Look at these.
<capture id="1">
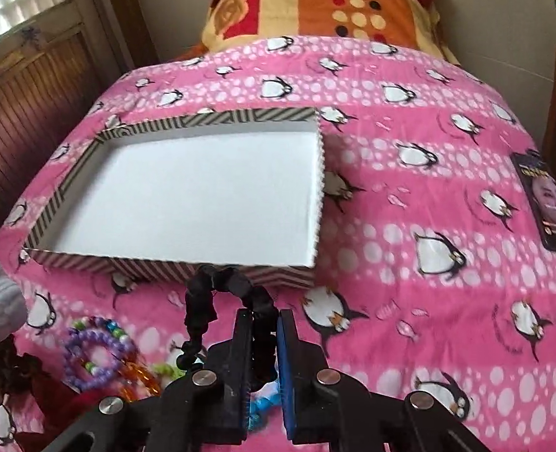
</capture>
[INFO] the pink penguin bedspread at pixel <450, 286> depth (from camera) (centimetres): 22.6
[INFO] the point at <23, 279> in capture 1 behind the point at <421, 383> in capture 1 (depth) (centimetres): 8.5
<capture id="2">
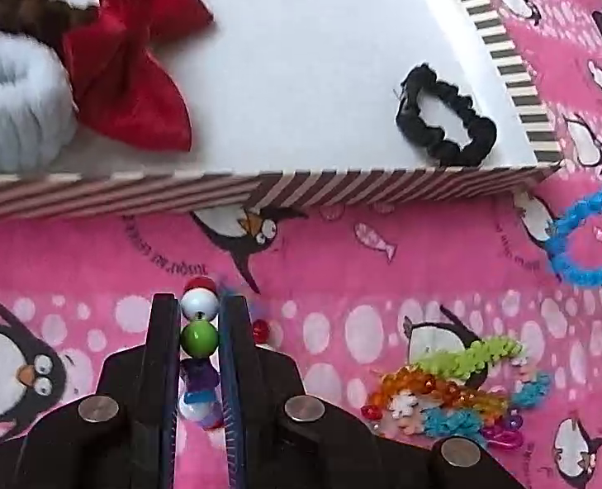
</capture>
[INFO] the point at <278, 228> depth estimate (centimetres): 21.5
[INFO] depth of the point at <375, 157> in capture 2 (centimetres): 24.8
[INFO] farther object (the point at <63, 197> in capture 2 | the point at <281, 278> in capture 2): point at <281, 278> in capture 2
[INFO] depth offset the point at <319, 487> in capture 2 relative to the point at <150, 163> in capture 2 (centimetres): -13.3
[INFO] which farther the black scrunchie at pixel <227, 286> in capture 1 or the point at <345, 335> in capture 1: point at <345, 335> in capture 1
